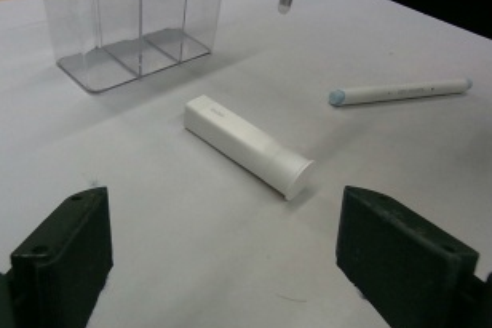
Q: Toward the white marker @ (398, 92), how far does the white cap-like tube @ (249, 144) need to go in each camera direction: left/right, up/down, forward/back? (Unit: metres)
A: right: 0.138 meters, up: 0.054 meters and forward: 0.083 meters
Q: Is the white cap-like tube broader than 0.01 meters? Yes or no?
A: yes
